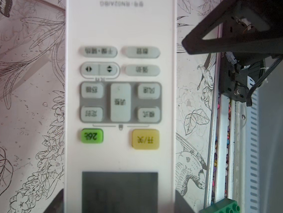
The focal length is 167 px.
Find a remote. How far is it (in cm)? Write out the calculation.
Pixel: (120, 23)
Opposite edges: (64, 114), (175, 115)
Apparent size = sqrt((175 - 64)**2 + (115 - 114)**2) = 111 px
Physical size ~ 5.4 cm
Depth = focal length * physical size / apparent size = 167 * 5.4 / 111 = 8.1 cm
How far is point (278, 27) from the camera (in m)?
0.12
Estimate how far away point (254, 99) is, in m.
0.38
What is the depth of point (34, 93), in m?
0.23
